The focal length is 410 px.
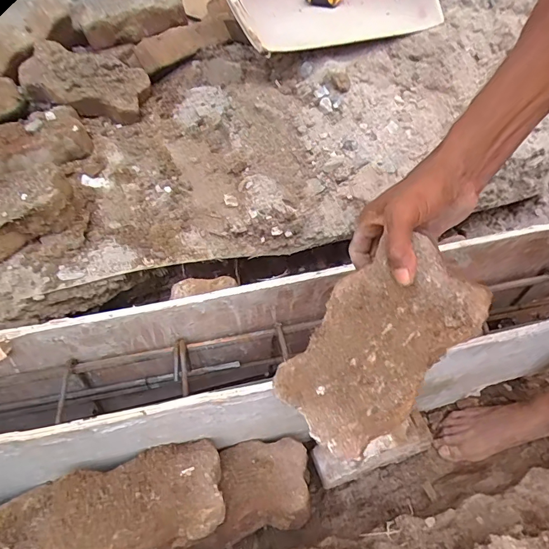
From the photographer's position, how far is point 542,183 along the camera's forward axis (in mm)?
843

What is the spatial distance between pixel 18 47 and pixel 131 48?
21.3 cm

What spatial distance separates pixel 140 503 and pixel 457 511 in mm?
428

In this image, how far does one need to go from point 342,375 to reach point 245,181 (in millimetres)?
432

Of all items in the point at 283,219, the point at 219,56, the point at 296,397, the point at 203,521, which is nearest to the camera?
the point at 296,397

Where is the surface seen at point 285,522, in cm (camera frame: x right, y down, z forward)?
(1.6, 34.8, 57.7)

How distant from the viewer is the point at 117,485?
518mm

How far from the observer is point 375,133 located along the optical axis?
2.384ft

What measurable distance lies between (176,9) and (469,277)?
2.696ft

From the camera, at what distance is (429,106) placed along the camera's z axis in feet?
2.551

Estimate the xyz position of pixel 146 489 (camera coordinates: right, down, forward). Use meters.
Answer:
(-0.161, 0.271, 0.517)

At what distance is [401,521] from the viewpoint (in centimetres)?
56.5

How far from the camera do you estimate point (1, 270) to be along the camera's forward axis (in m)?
0.614

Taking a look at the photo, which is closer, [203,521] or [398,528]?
[203,521]

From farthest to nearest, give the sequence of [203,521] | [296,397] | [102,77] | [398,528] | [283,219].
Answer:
[102,77] → [283,219] → [398,528] → [203,521] → [296,397]

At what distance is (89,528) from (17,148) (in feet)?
1.974

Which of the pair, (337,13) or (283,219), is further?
(337,13)

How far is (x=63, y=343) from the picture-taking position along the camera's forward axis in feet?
1.878

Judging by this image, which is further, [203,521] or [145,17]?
[145,17]

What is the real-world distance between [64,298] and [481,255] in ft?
2.169

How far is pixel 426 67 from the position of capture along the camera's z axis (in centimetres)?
79.1

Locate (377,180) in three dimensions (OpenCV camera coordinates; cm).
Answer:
(17.5, -16.1, 70.0)

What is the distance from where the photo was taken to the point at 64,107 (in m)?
0.767
